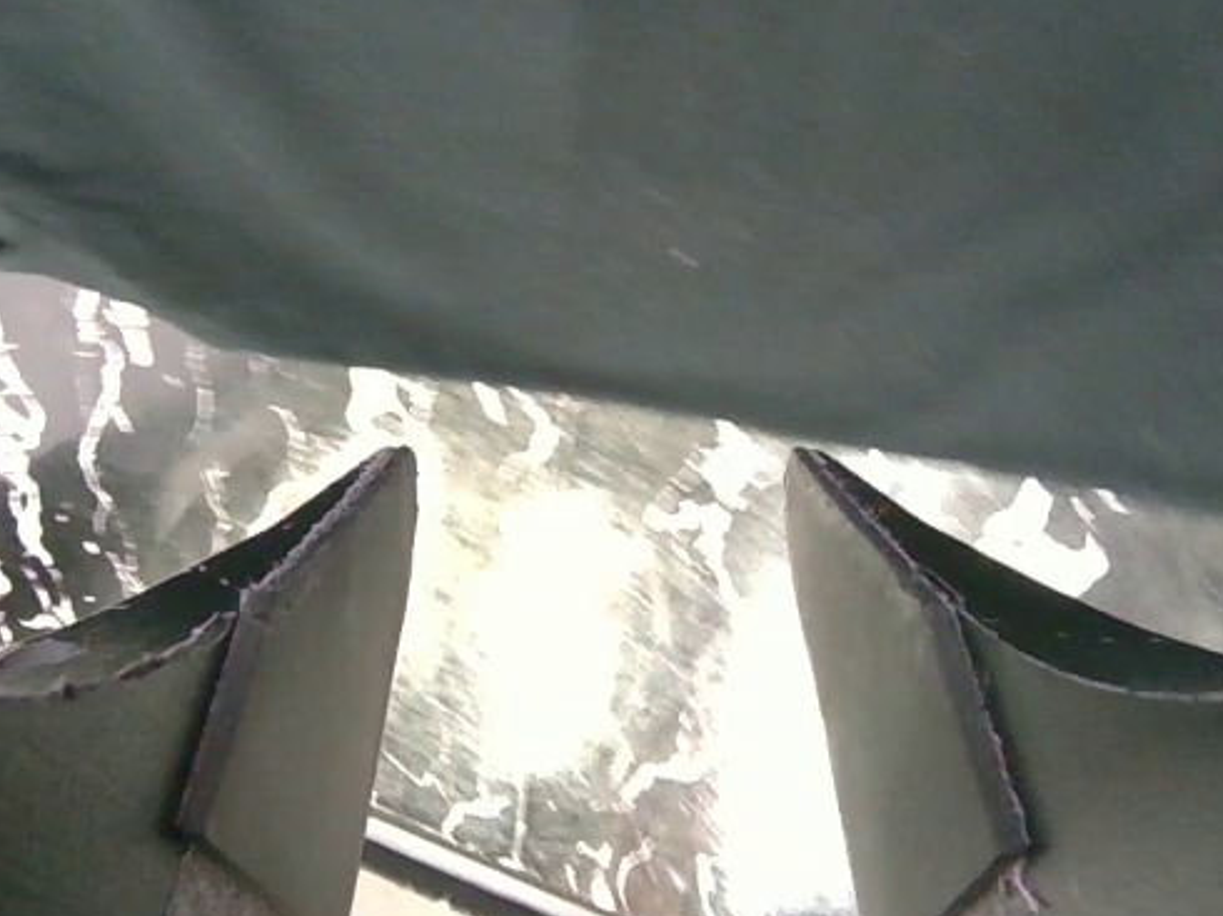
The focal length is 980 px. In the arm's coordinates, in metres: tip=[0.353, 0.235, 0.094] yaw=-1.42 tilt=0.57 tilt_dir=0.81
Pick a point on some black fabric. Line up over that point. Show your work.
Black fabric: pixel (894, 93)
Going straight down, the gripper lands at: (733, 287)
Gap right in the picture ≈ 0.030 m
Gap up in the picture ≈ 0.044 m
Picture right, in the arm's axes = (cos(yaw), sin(yaw)) = (cos(-1.42), sin(-1.42)) = (0.150, -0.989)
Picture up, in the arm's axes = (-sin(yaw), cos(yaw)) = (0.989, 0.150)
Move = gap right · picture right + gap up · picture up = 0.030 · (0.150, -0.989) + 0.044 · (0.989, 0.150) = (0.048, -0.023) m
Target = tip + move = (0.353, 0.235) + (0.048, -0.023) = (0.401, 0.212) m
Length of the move = √(0.048² + (-0.023)²) = 0.053 m
Lined up to begin with (within 0.02 m)? 0.053 ≥ 0.02, so no
